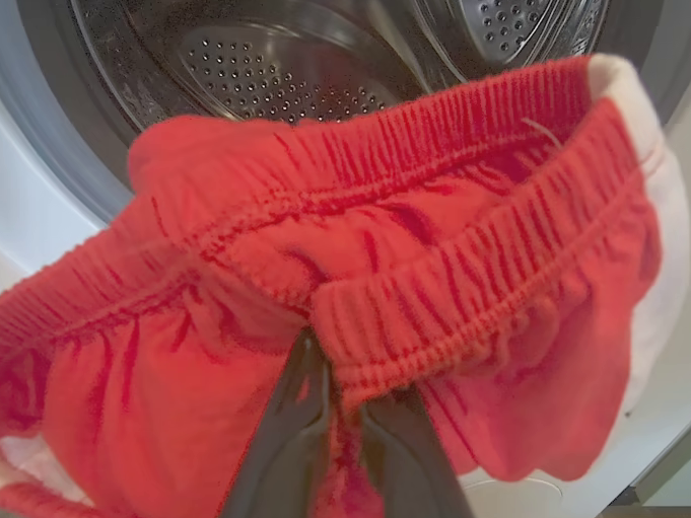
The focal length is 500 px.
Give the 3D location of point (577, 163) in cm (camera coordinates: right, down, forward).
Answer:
(3.9, -1.6, 8.4)

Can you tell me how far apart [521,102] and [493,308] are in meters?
0.049

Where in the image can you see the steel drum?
[325,20]

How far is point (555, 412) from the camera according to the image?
0.102 meters

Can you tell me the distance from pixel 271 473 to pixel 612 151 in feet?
0.251

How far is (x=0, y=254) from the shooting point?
29.8 centimetres

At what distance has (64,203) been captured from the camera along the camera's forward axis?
278 mm

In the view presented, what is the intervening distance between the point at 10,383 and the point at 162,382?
4.4cm

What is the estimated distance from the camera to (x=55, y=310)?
111mm

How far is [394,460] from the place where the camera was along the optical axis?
0.071 m

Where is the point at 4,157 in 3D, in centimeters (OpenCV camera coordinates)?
(-17.5, -5.2, 26.0)

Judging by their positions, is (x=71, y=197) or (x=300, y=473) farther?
(x=71, y=197)

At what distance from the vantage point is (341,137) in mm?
105

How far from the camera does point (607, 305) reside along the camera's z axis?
0.300 ft

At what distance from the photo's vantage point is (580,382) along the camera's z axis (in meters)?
0.098

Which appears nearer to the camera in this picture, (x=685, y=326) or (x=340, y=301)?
(x=340, y=301)

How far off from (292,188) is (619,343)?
72mm

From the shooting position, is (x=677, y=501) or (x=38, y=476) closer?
(x=38, y=476)
